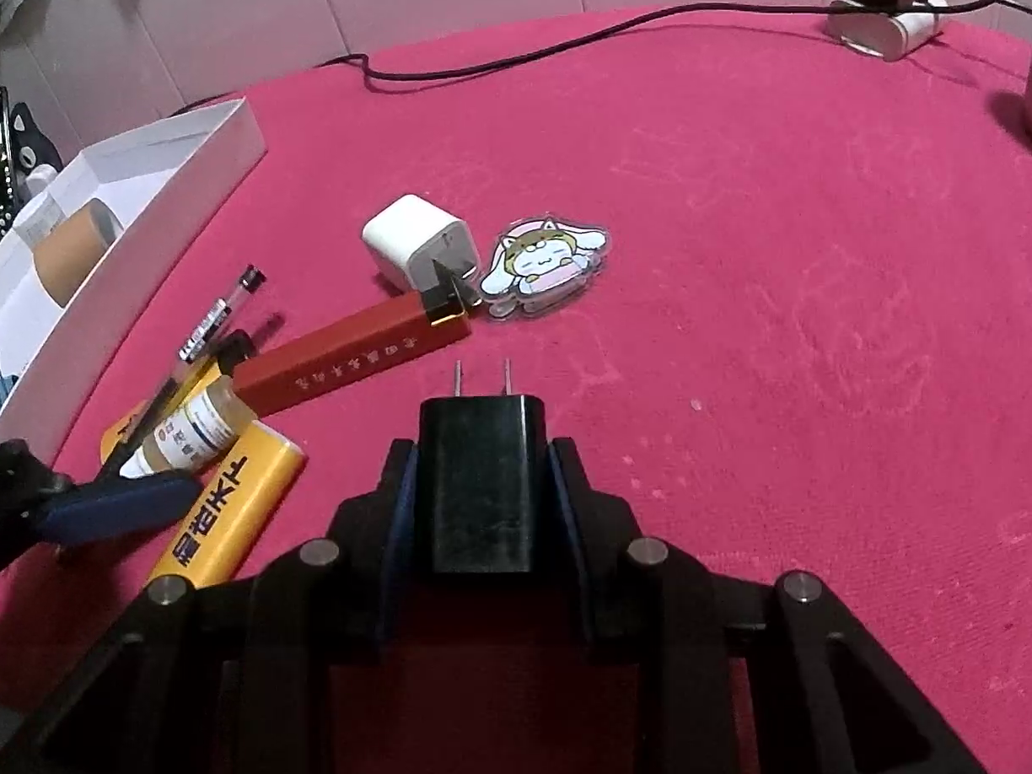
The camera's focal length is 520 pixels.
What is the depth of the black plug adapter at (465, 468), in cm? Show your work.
True size ≈ 2.9 cm
Endpoints: (417, 468), (550, 468)
Apparent size = 550 - 417 = 133 px
Depth = focal length · true size / apparent size = 520 · 2.9 / 133 = 11.3 cm
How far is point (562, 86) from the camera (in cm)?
25.6
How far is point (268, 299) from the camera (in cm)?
20.2
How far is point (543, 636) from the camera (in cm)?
9.9
